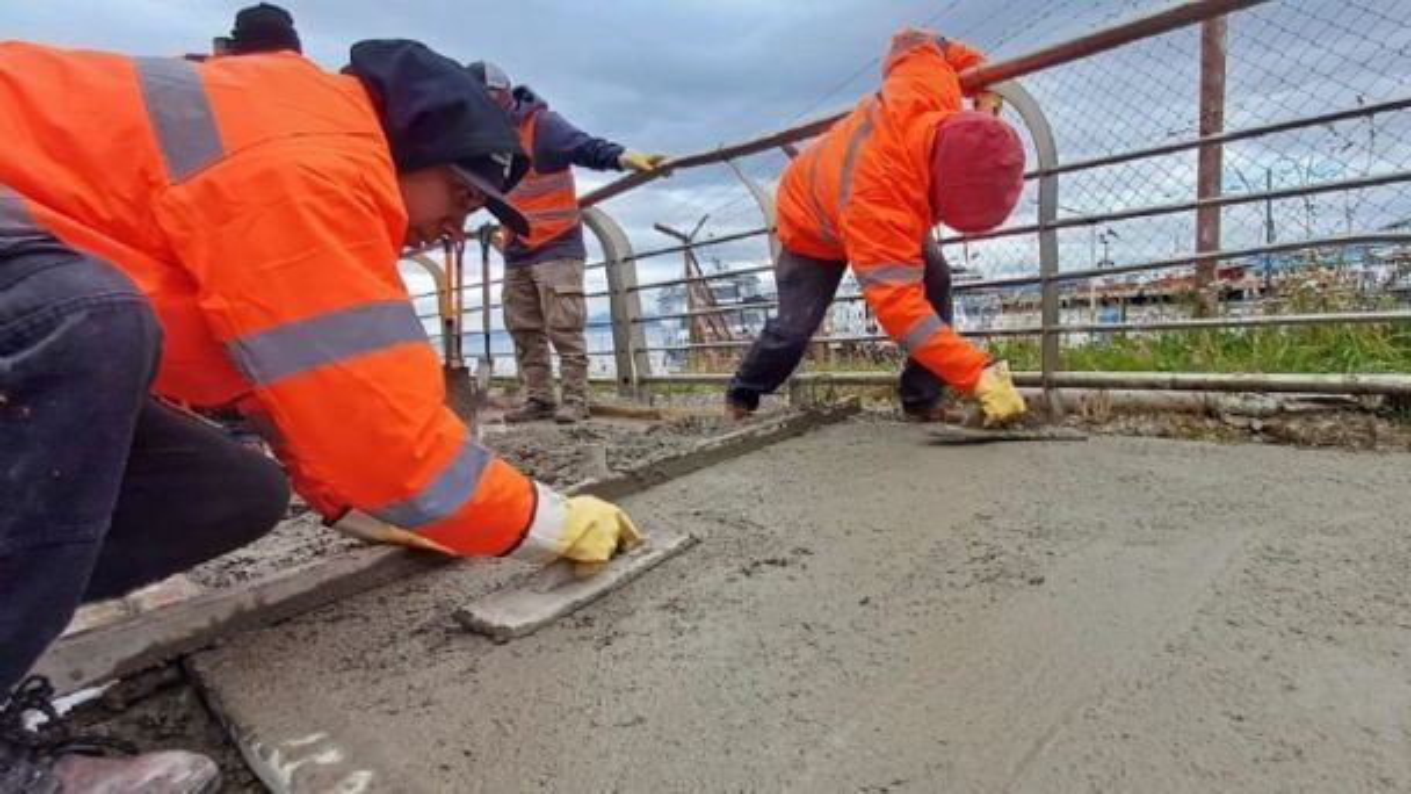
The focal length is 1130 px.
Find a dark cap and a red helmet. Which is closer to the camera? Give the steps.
Dark cap: at (442, 119), depth: about 148.1 cm
Red helmet: at (975, 172), depth: about 262.2 cm
Comparison: 148.1 < 262.2
Answer: dark cap
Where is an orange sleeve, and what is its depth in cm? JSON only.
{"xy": [339, 340], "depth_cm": 131.1}
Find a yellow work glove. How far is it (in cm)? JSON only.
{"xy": [595, 532], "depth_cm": 174.4}
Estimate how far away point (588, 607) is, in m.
1.715
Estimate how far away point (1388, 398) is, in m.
2.470
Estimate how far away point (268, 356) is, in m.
1.296
